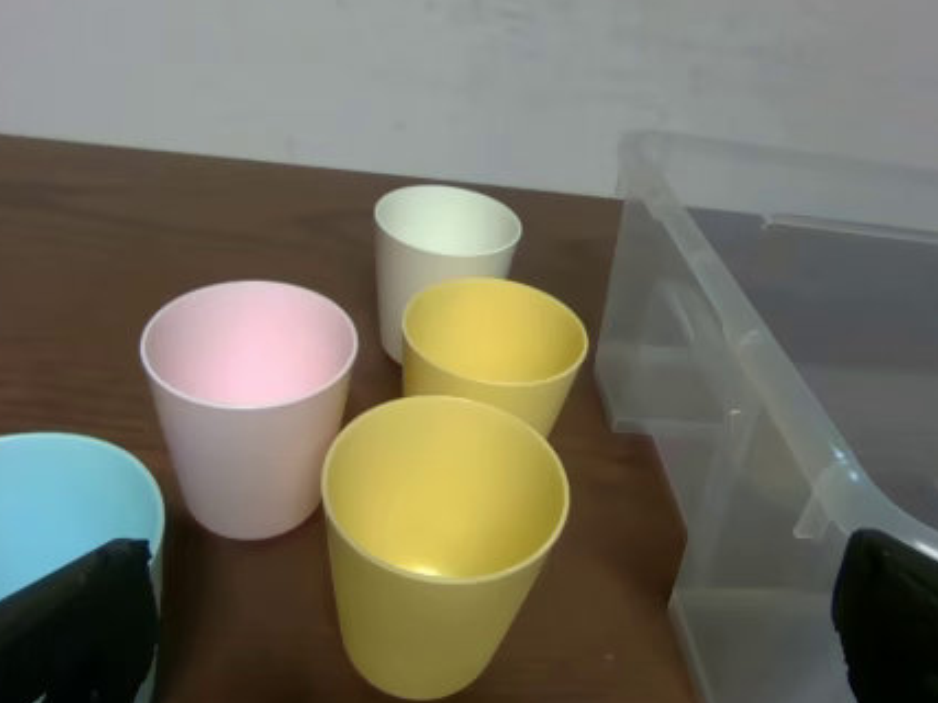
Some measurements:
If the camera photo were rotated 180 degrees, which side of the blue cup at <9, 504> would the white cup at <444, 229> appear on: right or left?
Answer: left
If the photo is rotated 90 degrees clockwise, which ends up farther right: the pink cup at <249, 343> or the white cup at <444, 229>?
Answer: the white cup
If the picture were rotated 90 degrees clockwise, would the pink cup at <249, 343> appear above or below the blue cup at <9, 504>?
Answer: below
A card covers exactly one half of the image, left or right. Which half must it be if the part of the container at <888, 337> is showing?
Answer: left
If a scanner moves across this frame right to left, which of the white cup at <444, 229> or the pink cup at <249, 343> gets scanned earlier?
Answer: the white cup
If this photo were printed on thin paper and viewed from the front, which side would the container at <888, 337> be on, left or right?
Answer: right
